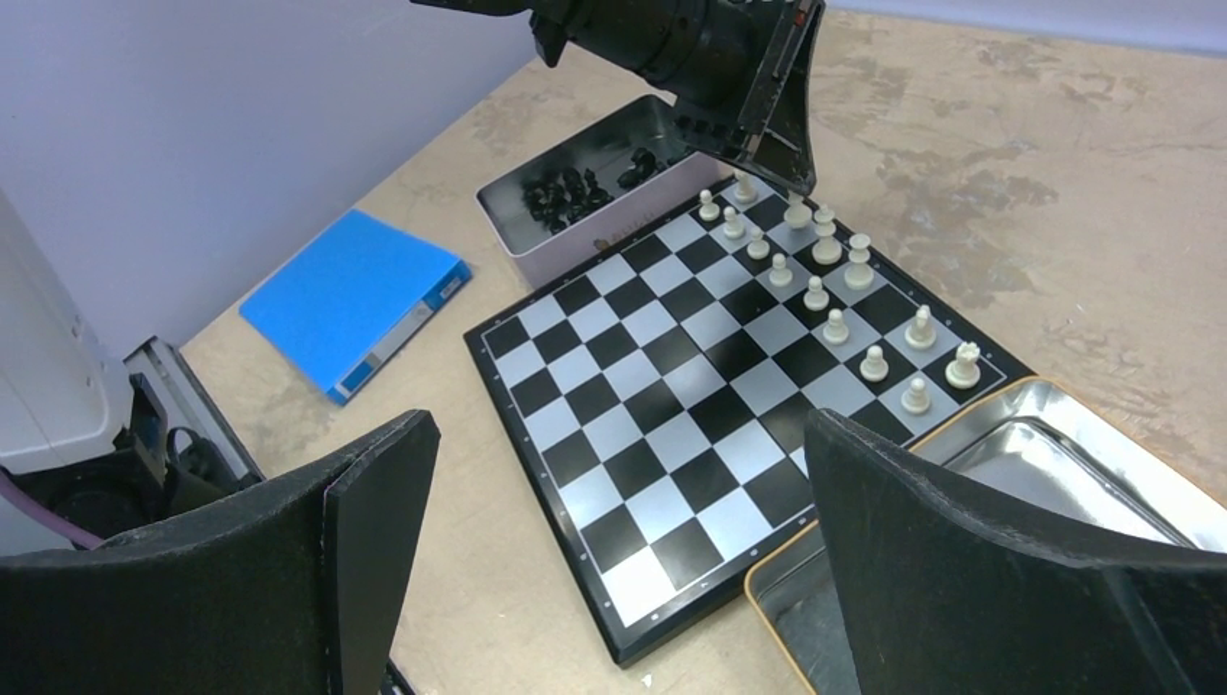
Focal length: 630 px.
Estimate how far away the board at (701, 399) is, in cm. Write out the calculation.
Physical size: about 27.9 cm
Edge pixels: (541, 503), (899, 271)
Size in the image = sqrt((899 - 541)^2 + (503 - 271)^2) = 427 px
Distance = focal length * physical size / size in the image = 630 * 27.9 / 427 = 41.2 cm
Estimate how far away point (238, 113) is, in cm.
60.7
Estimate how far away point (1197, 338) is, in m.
0.353
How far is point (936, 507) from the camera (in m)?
0.087
